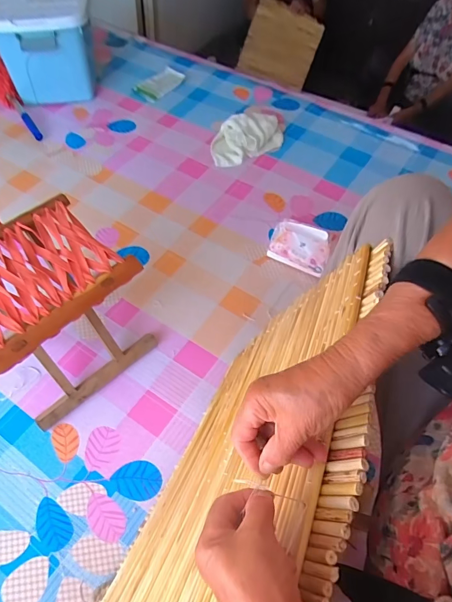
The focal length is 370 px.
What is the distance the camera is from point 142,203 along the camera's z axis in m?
0.990

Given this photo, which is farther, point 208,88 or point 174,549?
point 208,88

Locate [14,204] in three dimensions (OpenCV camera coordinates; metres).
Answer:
(-0.570, -0.255, 0.993)

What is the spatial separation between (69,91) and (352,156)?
83.7 centimetres

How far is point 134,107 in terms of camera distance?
1.200 m

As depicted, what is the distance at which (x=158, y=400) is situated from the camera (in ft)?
2.331

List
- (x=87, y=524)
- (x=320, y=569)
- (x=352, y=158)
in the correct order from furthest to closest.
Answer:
(x=352, y=158) → (x=87, y=524) → (x=320, y=569)

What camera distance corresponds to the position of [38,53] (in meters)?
1.069

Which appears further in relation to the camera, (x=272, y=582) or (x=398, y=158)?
(x=398, y=158)

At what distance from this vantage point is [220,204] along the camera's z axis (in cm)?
102.3

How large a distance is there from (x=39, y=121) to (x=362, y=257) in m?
1.127

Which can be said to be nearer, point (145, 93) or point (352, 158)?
point (352, 158)

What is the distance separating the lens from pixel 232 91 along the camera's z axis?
4.073 feet

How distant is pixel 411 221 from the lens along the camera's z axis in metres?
0.428

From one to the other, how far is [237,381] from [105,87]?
1114 mm

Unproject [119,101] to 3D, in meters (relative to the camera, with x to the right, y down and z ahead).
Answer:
(-0.336, -0.599, 1.215)

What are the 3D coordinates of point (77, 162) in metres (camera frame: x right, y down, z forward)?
(-0.430, -0.388, 1.098)

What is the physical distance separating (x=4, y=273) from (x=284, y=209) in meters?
0.697

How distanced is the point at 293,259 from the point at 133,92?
79.3 cm

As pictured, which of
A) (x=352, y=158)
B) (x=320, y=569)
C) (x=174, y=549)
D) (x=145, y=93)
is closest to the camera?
(x=320, y=569)

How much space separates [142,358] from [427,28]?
1.736 meters

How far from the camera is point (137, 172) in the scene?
1082 mm

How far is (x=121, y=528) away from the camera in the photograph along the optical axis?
56.8 cm
